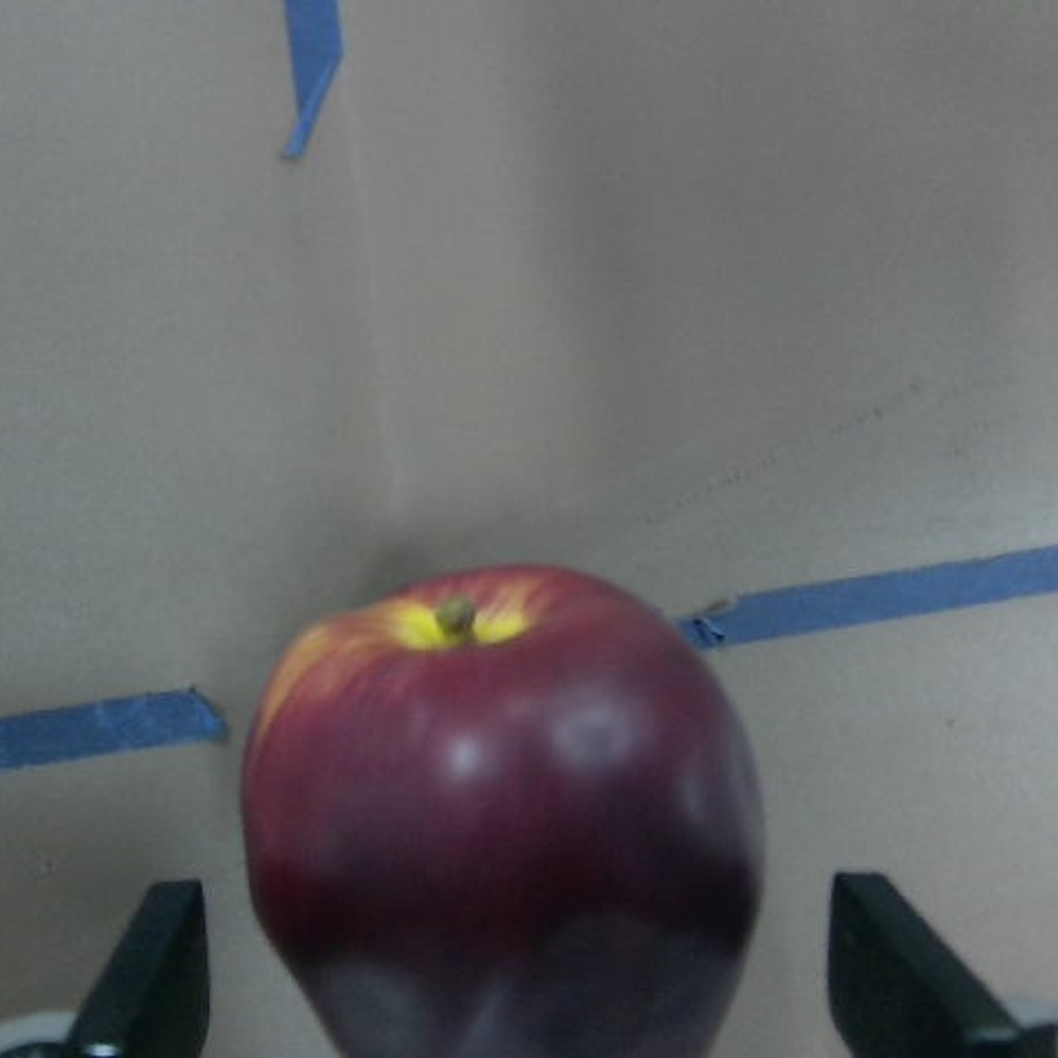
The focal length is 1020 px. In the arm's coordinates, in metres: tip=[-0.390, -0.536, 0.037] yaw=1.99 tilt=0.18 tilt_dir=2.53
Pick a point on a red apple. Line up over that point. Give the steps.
Red apple: at (501, 792)
Going straight down, the gripper lands at: (510, 899)
Gap right in the picture ≈ -0.003 m
Gap up in the picture ≈ 0.019 m
Picture right, in the arm's axes = (cos(yaw), sin(yaw)) = (cos(1.99), sin(1.99)) = (-0.407, 0.913)
Picture up, in the arm's axes = (-sin(yaw), cos(yaw)) = (-0.913, -0.407)
Move = gap right × picture right + gap up × picture up = -0.003 × (-0.407, 0.913) + 0.019 × (-0.913, -0.407) = (-0.016, -0.010) m
Goal = tip + move = (-0.390, -0.536) + (-0.016, -0.010) = (-0.406, -0.546) m
Distance to move = √((-0.016)² + (-0.010)²) = 0.019 m
Lined up before moving (within 0.02 m)? 0.019 < 0.02, so yes
